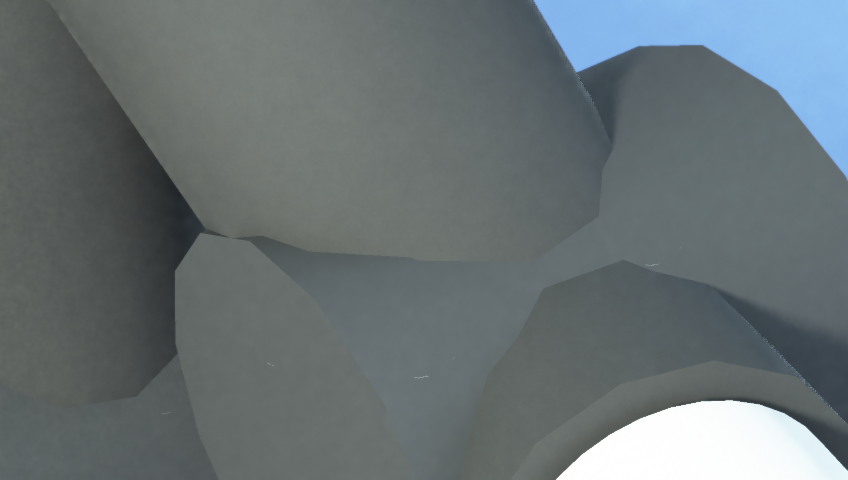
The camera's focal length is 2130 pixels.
1. From where the camera sits, does point (718, 277) lie nearer than point (82, 465)? Return a boolean.
true
2. What's the depth to point (56, 134)?
The depth is 42.6 centimetres.
3. From this vantage point, how far off is point (376, 2)?
Approximately 37.4 centimetres.
4. What's the distance to point (105, 96) from the camera position?
Close to 42.5 centimetres.
5. If you stretched a string from point (56, 134) straight to point (105, 96), how long would it be?
Best guess: 1.2 centimetres.
